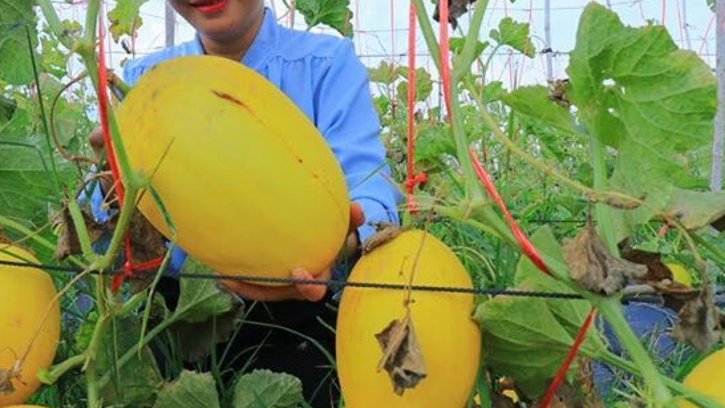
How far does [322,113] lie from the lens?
5.38 feet

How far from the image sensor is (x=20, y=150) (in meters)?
1.13

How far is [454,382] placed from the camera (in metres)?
0.86

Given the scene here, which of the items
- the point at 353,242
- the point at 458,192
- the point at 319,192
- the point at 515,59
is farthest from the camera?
the point at 515,59

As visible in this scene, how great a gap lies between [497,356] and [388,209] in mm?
485

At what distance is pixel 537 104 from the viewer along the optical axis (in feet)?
3.17

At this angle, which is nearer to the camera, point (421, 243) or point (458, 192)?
point (421, 243)

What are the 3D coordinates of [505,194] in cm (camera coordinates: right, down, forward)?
(37, -2, 223)

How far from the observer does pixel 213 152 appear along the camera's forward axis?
87 centimetres

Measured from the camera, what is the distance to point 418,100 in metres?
3.47

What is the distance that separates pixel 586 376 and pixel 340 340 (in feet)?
1.00

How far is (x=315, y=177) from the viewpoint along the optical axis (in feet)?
3.01

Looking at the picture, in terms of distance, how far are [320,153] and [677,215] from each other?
14.7 inches

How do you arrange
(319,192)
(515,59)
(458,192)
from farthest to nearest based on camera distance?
(515,59) > (458,192) > (319,192)

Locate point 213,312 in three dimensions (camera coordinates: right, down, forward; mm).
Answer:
(-193, 140, 1079)

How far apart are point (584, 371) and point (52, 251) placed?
2.18 ft

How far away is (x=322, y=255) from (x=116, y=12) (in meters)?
1.70

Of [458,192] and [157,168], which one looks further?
[458,192]

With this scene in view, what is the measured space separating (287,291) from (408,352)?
0.87 ft

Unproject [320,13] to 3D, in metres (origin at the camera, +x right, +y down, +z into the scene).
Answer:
(-0.12, -0.54, 2.44)

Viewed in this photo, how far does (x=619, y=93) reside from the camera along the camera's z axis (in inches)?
35.5

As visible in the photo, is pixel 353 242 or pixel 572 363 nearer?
pixel 572 363

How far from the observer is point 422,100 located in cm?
354
